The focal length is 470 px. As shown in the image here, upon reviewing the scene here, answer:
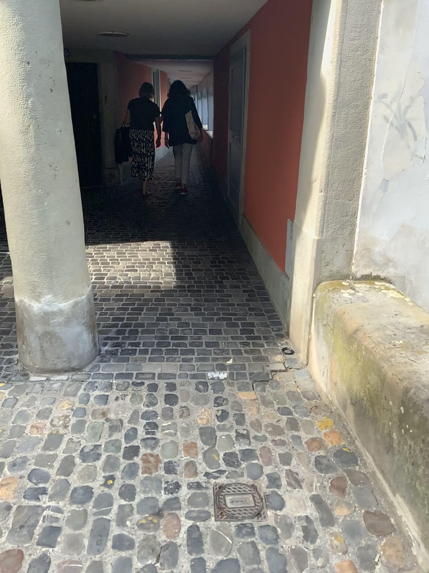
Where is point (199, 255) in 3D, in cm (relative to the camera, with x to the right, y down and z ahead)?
(-15, -25, 468)

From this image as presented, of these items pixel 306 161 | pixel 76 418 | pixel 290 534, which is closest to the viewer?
pixel 290 534

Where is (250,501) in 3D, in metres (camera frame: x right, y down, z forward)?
(0.15, 0.88, 1.90)

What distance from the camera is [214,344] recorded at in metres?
3.06

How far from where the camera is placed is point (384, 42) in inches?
88.3

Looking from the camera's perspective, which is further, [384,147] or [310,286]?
[310,286]

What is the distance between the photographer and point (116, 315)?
3.38 meters

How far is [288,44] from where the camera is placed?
3180mm

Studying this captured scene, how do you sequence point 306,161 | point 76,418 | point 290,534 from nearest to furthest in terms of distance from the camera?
point 290,534
point 76,418
point 306,161

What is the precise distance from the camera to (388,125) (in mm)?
2371

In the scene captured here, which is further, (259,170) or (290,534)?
(259,170)

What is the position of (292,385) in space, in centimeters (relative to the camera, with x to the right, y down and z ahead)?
(44, 58, 265)

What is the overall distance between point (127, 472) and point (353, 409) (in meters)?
1.03

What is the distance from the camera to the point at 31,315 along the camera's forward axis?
256 cm

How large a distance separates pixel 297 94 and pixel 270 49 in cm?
105

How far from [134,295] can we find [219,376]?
1.27m

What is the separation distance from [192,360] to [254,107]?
2729 mm

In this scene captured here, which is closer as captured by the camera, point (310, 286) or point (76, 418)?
point (76, 418)

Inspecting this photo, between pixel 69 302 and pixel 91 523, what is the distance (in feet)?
3.97

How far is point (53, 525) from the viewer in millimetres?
1748

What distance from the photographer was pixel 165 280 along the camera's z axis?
13.3 ft

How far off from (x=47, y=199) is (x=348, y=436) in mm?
1854

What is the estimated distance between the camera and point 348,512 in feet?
6.01
